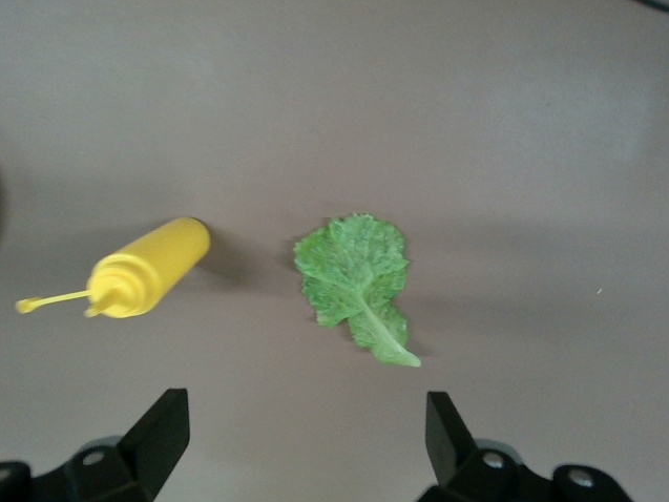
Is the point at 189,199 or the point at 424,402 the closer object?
the point at 189,199

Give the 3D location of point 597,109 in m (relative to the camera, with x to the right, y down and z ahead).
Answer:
(0.254, -0.137, 0.388)

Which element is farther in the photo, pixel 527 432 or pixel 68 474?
pixel 527 432

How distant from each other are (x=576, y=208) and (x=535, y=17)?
18.8 centimetres

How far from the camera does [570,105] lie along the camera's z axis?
1.268 feet

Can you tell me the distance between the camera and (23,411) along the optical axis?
47.5 centimetres

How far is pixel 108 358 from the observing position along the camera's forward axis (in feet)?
1.499

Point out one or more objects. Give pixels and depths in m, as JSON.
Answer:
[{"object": "lettuce", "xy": [355, 281], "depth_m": 0.409}]

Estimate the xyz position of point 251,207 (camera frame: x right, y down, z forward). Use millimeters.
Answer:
(-84, -44, 412)

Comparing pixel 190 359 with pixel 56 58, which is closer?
pixel 56 58

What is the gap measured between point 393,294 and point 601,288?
0.228 m

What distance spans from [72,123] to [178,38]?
0.131 meters

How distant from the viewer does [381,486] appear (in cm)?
50.7

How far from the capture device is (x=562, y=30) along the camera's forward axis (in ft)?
1.213

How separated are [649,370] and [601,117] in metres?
0.299

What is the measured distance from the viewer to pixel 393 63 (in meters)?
0.376

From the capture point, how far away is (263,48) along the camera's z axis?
37.3 centimetres

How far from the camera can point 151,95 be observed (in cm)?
38.3
